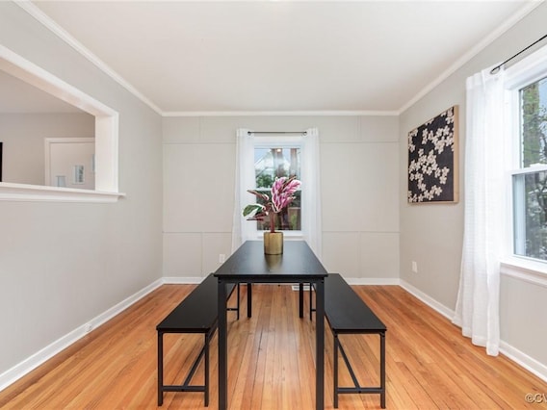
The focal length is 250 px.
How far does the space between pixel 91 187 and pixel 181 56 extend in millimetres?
2413

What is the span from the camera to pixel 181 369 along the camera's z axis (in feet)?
5.71

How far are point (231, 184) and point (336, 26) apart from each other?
232 centimetres

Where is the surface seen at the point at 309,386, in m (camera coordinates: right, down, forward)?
(0.22, 1.12, 1.54)

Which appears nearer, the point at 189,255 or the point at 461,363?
the point at 461,363

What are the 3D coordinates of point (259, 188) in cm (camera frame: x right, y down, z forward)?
(-21, -25, 376)

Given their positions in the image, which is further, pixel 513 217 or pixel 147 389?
pixel 513 217

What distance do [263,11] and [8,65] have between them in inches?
65.8

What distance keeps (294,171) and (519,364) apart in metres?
2.94

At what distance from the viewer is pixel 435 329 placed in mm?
2242

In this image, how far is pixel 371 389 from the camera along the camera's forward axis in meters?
1.39

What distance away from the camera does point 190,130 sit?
3629 millimetres

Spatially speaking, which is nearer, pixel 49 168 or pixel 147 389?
pixel 147 389

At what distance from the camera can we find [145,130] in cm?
320

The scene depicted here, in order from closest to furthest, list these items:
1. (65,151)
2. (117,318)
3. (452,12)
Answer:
(452,12) → (117,318) → (65,151)

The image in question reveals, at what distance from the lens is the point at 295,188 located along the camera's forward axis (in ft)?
5.68

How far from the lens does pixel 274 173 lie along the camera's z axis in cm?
376

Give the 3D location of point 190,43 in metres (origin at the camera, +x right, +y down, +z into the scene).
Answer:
(-0.68, -1.33, 2.07)

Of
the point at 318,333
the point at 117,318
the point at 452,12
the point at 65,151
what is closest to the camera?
the point at 318,333

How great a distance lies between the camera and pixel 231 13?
174 cm

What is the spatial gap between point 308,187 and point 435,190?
4.92ft

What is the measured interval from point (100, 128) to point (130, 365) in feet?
7.14

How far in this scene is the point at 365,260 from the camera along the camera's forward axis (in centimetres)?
356
